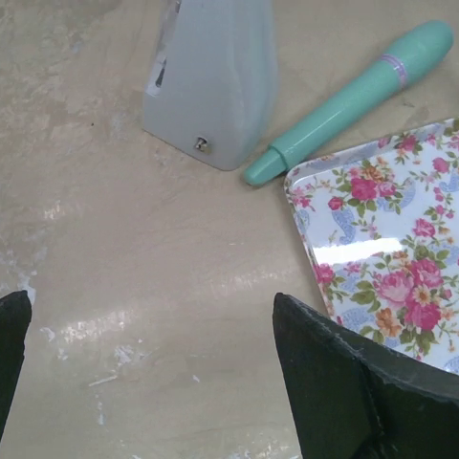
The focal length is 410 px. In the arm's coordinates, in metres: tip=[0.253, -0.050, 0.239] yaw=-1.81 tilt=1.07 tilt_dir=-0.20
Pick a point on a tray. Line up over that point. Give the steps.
Tray: pixel (439, 257)
Where the gripper would land: (177, 317)
Offset right in the image ≈ 0.239 m
Offset up in the image ≈ 0.054 m
Image right, in the arm's axes = (cos(yaw), sin(yaw)) = (cos(-1.81), sin(-1.81)) = (-0.237, -0.972)
Image up, in the arm's axes = (-sin(yaw), cos(yaw)) = (0.972, -0.237)
Move = offset right · image right + offset up · image up = 0.239 · (-0.237, -0.972) + 0.054 · (0.972, -0.237) = (-0.004, -0.245) m
New position = tip + move = (0.253, -0.050) + (-0.004, -0.245) = (0.249, -0.295) m
Distance to move = √((-0.004)² + (-0.245)²) = 0.245 m
Lined up already (within 0.02 m)? 0.245 ≥ 0.02, so no
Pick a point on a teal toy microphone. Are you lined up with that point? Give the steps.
Teal toy microphone: pixel (416, 52)
Where the gripper would land: (177, 317)
Offset right in the image ≈ 0.224 m
Offset up in the image ≈ 0.242 m
Image right, in the arm's axes = (cos(yaw), sin(yaw)) = (cos(-1.81), sin(-1.81)) = (-0.237, -0.972)
Image up, in the arm's axes = (-sin(yaw), cos(yaw)) = (0.972, -0.237)
Move = offset right · image right + offset up · image up = 0.224 · (-0.237, -0.972) + 0.242 · (0.972, -0.237) = (0.182, -0.275) m
New position = tip + move = (0.253, -0.050) + (0.182, -0.275) = (0.435, -0.325) m
Distance to move = √(0.182² + (-0.275)²) = 0.330 m
Lined up (within 0.02 m)? 0.330 ≥ 0.02, so no
